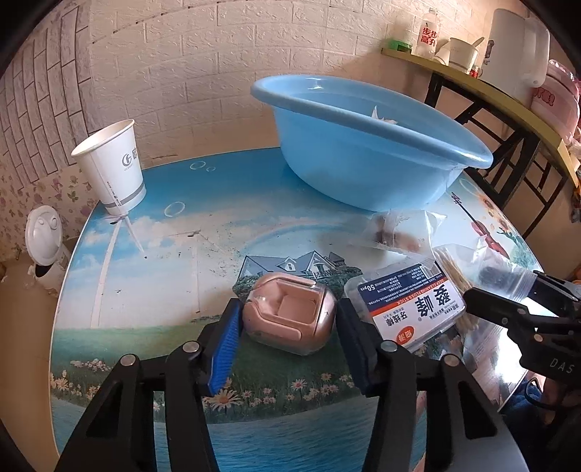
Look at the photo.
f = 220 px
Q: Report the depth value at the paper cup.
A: 5.8 in.
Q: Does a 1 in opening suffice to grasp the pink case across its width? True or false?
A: False.
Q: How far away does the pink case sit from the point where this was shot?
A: 4.1 in.
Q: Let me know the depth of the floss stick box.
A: 4.4 in.
